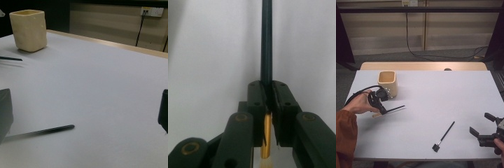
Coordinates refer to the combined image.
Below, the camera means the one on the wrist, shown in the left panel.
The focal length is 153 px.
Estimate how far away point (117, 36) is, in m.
1.532
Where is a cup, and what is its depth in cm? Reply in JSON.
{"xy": [28, 29], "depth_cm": 42.9}
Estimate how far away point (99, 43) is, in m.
0.574
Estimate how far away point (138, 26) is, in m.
1.383
